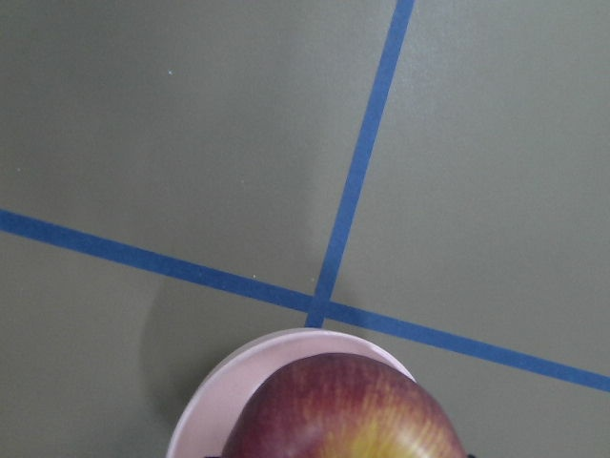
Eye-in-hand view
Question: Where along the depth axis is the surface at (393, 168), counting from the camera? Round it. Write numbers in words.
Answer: Twenty-six centimetres.

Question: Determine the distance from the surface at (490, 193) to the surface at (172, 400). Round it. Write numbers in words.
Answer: Twenty-two centimetres.

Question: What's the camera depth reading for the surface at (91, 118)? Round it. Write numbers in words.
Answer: Twenty-two centimetres.

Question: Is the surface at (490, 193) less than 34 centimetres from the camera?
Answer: Yes.

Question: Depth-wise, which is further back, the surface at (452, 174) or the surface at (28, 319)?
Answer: The surface at (452, 174).

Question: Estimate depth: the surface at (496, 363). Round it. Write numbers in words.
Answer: Twenty-eight centimetres.

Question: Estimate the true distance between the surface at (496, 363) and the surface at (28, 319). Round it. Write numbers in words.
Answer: Twenty-six centimetres.

